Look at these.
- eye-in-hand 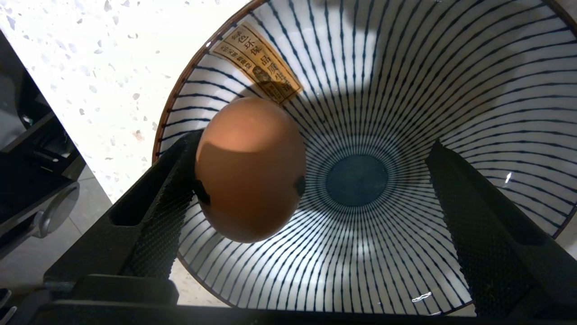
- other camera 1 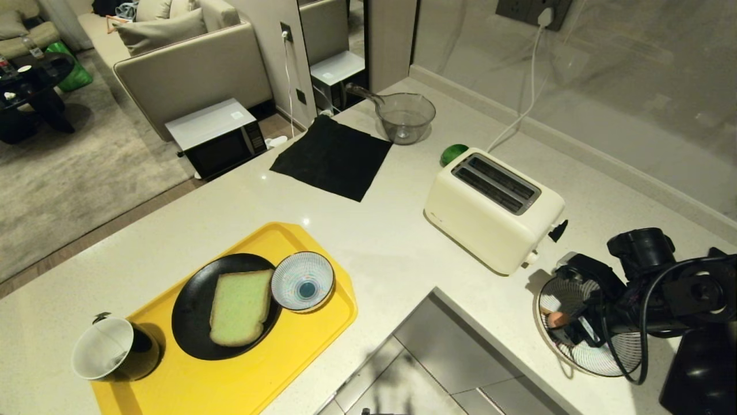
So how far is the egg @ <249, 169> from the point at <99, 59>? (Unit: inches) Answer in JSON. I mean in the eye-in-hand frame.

{"result_in": 3.4}

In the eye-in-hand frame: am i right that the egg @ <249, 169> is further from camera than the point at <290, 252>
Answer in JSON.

{"result": false}

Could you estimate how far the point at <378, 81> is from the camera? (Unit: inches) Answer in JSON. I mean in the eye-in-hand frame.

{"result_in": 4.8}

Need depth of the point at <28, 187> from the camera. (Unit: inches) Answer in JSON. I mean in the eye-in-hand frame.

{"result_in": 22.2}

